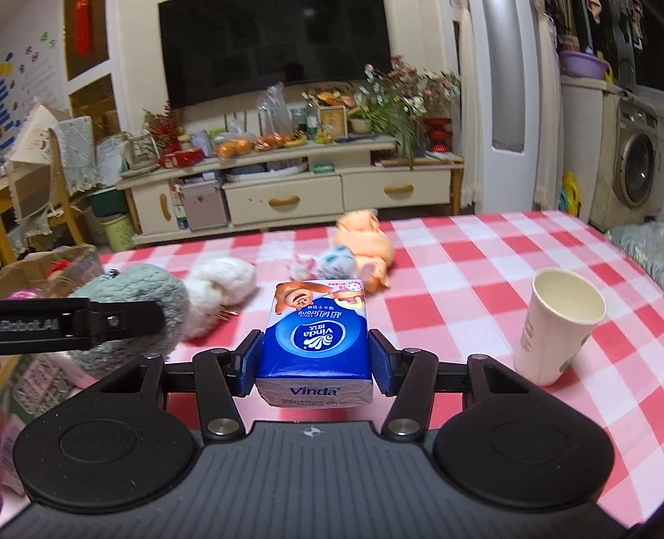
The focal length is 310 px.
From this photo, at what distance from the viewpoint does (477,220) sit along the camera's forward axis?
1.473 feet

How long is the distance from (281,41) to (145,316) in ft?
4.863

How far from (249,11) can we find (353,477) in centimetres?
163.6

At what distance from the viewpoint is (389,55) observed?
119.0cm

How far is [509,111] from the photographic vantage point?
0.995 metres

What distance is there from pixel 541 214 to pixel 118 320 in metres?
0.617

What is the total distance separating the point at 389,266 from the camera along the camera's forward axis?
0.362 m

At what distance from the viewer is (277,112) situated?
3.849 ft

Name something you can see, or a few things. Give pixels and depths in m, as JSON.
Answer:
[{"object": "paper cup", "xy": [557, 324], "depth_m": 0.150}, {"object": "blue tissue pack", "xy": [313, 344], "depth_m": 0.116}, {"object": "red-checked table", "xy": [456, 299], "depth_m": 0.295}]

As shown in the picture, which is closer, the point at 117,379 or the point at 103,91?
the point at 117,379

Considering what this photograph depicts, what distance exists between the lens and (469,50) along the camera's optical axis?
96.5 cm

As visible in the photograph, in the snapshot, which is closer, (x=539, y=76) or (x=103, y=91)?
(x=539, y=76)

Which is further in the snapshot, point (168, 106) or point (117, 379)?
point (168, 106)

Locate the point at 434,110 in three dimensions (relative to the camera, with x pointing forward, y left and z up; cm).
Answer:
(134.1, -60.7, 76.8)

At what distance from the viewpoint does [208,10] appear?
1058mm

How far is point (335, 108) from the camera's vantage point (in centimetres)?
125.8

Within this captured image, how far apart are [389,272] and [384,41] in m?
1.345

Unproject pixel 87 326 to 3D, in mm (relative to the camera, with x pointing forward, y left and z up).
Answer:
(91, 85, -24)
